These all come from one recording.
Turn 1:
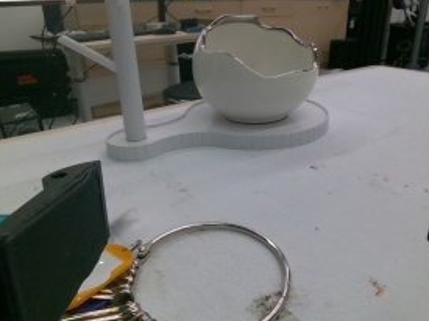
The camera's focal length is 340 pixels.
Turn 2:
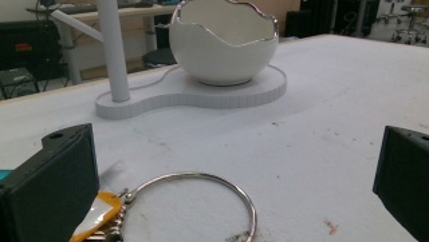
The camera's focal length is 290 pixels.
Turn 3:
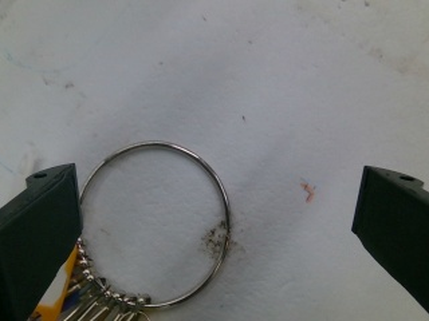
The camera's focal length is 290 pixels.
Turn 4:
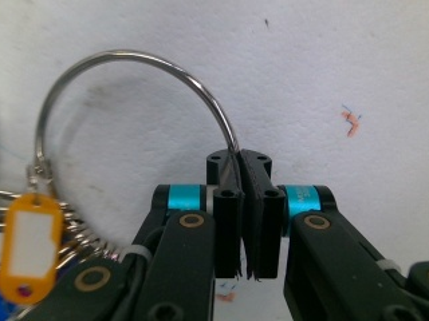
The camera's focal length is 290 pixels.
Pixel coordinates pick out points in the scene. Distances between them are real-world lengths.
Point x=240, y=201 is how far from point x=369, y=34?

around 8.8 cm

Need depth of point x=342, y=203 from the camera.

around 12.9 cm

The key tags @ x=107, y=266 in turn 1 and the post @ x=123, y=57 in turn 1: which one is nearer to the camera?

the key tags

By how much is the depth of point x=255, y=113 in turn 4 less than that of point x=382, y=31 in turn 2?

359.7 cm

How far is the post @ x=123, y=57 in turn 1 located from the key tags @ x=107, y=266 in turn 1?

around 19.2 cm

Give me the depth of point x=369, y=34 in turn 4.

around 11.4 cm

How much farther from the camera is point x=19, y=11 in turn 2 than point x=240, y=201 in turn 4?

247.6 cm

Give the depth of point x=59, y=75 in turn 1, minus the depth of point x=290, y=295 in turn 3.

225.4 cm

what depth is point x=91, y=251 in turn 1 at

around 8.3 cm

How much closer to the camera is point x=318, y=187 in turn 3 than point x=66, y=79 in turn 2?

220.5 cm

